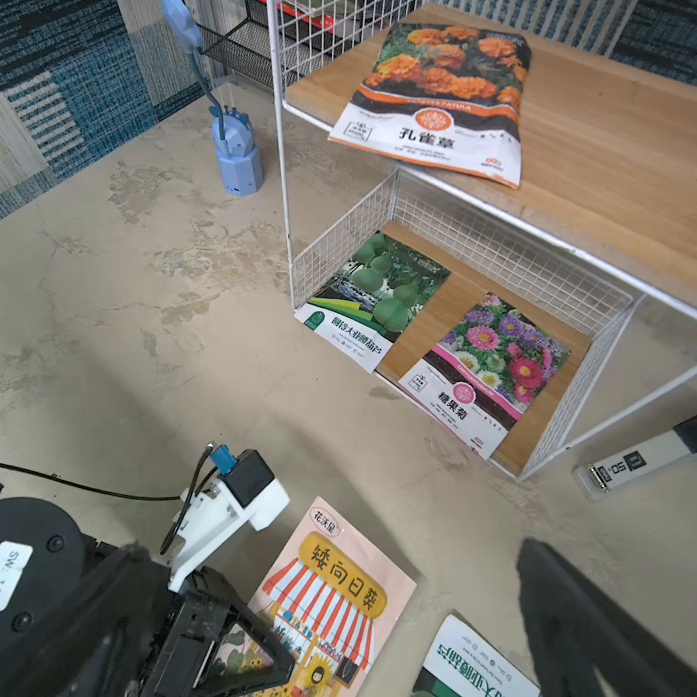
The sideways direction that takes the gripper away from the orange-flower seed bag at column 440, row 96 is left.
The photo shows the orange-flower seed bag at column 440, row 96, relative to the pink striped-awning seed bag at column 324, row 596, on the right.
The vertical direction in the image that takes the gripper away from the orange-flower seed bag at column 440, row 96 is down.
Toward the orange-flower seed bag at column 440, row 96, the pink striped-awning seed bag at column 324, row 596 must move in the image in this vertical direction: up.
